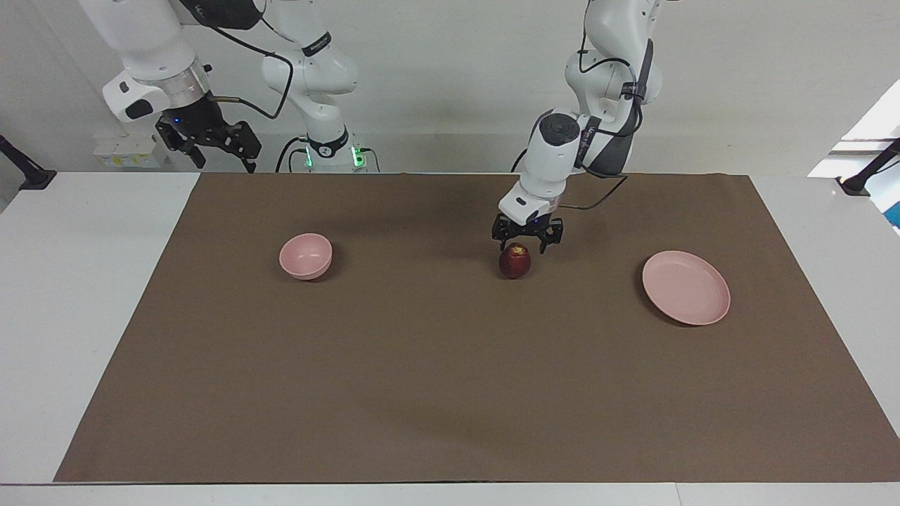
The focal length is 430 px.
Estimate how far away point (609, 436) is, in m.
0.828
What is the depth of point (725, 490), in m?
0.775
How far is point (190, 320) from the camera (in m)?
0.961
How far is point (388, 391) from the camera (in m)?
0.873
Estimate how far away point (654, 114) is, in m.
1.852
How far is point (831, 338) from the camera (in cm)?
96.1
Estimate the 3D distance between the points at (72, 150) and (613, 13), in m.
2.295
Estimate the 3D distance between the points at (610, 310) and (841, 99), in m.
1.704
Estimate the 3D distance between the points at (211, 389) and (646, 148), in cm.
195.3
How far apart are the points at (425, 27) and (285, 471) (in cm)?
143.2
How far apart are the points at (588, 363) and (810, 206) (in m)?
0.842
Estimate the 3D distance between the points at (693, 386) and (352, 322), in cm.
73.1
